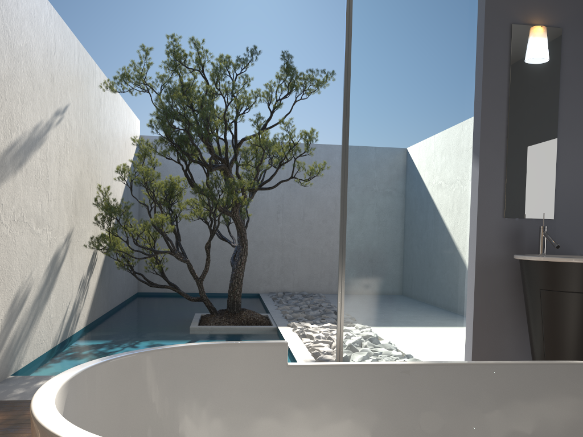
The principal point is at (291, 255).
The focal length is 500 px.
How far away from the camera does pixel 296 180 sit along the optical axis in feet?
17.2

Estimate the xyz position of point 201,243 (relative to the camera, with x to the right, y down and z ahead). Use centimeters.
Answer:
(-161, -21, 900)

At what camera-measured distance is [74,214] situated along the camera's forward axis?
510 centimetres

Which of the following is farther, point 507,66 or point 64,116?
point 64,116

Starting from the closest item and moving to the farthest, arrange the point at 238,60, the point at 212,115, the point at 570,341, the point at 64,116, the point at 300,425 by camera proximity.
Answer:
the point at 300,425 < the point at 570,341 < the point at 64,116 < the point at 212,115 < the point at 238,60

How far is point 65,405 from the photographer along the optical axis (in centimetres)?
114

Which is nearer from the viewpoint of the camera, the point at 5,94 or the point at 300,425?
the point at 300,425

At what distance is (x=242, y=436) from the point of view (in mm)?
1584

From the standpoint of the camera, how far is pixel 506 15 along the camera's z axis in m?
3.30

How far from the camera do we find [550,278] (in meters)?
2.82

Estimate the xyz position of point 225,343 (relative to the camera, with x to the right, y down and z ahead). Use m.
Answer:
(-0.21, 0.28, 1.58)

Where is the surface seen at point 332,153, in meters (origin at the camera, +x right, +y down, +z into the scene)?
(0.76, -1.87, 9.24)

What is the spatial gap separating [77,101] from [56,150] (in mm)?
854

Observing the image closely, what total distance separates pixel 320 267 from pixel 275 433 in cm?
772

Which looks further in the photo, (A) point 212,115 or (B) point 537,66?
(A) point 212,115

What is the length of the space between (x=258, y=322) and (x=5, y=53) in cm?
373

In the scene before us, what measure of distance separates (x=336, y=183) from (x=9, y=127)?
251 inches

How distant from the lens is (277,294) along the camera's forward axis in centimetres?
872

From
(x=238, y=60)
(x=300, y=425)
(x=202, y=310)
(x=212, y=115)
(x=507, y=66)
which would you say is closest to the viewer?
(x=300, y=425)

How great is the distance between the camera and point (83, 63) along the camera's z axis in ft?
17.4

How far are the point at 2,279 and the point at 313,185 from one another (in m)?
6.38

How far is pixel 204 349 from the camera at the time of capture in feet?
5.12

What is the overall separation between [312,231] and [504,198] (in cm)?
599
